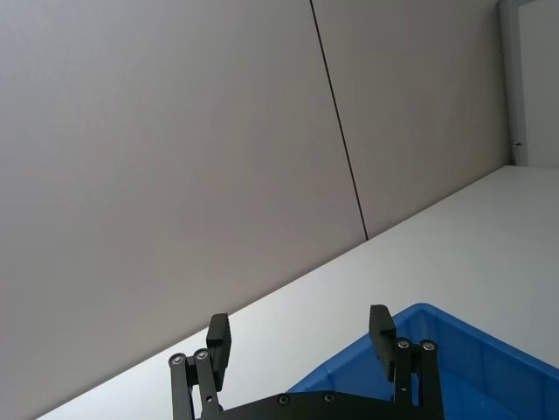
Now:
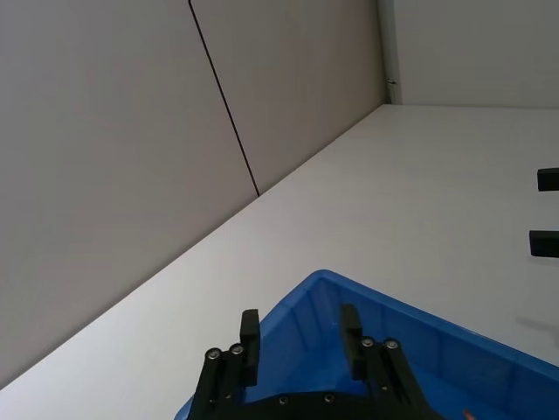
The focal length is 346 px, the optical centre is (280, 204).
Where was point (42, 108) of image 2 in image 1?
[213, 149]
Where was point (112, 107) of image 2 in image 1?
[259, 152]
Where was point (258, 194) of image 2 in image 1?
[367, 238]
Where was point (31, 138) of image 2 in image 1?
[202, 171]
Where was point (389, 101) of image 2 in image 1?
[513, 162]
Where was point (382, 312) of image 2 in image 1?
[480, 349]
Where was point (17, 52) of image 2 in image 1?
[205, 111]
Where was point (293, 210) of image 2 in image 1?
[400, 256]
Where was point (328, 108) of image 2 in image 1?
[444, 165]
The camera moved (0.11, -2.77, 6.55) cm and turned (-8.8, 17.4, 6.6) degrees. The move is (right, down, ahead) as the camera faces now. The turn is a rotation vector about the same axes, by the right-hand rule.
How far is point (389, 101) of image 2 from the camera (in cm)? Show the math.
Match in image 1: (513, 162)
Lens distortion: small
Without the rotation = (513, 162) rotated by (8.8, -17.4, -6.6) degrees = (380, 98)
Disparity in x = 380 - 389 = -9 px, too small to triangulate
Estimated depth ≈ 81.1 cm
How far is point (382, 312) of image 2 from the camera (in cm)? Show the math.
Match in image 1: (480, 349)
Lens distortion: small
Without the rotation = (480, 349) rotated by (8.8, -17.4, -6.6) degrees = (362, 263)
Disparity in y = 263 - 312 = -49 px
Pixels from centre = 263 - 204 = 59 px
Depth = (focal length * move down - pixels from centre * move ahead) / disparity = (346 * (-2.77) - 59 * 6.55) / (-49) = (-958.42 - 386.45) / (-49) = -1344.87 / (-49) = 27.4 cm
